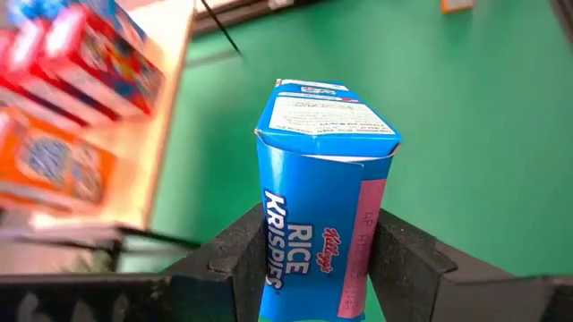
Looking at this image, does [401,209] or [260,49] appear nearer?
[401,209]

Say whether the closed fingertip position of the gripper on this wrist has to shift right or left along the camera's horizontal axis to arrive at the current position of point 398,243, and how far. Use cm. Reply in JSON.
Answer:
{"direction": "right", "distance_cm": 1.8}

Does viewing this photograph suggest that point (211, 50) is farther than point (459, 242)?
Yes

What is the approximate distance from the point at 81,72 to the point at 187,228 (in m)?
0.271

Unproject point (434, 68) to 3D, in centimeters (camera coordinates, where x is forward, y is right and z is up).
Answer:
(44.7, 22.6, 14.8)

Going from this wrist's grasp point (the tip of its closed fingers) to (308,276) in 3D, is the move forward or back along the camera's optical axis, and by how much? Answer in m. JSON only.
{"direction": "back", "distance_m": 0.018}

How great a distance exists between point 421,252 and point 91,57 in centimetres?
37.8

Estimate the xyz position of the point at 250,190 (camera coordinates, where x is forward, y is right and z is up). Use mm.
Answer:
(468, -62, -44)

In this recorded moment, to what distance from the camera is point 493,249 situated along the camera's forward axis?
1.096 feet

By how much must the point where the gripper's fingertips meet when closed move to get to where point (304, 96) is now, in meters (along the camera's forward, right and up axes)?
(0.009, -0.004, 0.047)

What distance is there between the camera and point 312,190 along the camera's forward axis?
80mm

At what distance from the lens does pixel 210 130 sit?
1.794ft

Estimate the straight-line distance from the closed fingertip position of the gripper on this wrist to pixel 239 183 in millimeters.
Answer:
382

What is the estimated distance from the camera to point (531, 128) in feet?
1.216

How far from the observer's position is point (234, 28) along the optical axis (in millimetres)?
637

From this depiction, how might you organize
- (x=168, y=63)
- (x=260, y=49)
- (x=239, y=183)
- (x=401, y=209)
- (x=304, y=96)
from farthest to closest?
1. (x=260, y=49)
2. (x=239, y=183)
3. (x=168, y=63)
4. (x=401, y=209)
5. (x=304, y=96)

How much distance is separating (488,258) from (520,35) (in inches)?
13.02

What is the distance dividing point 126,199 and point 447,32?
532 mm

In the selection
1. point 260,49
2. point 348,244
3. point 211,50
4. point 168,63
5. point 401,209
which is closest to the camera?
point 348,244

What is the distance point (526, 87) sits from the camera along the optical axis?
0.392m

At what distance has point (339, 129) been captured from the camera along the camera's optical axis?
8.3cm

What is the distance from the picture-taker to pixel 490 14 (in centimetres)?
45.1

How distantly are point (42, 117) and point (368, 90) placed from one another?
482mm

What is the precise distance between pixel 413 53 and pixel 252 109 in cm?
28.7

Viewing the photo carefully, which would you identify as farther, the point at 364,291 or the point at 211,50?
the point at 211,50

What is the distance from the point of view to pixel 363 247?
88mm

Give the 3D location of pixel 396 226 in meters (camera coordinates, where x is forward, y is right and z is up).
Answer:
(0.083, 0.031, -0.018)
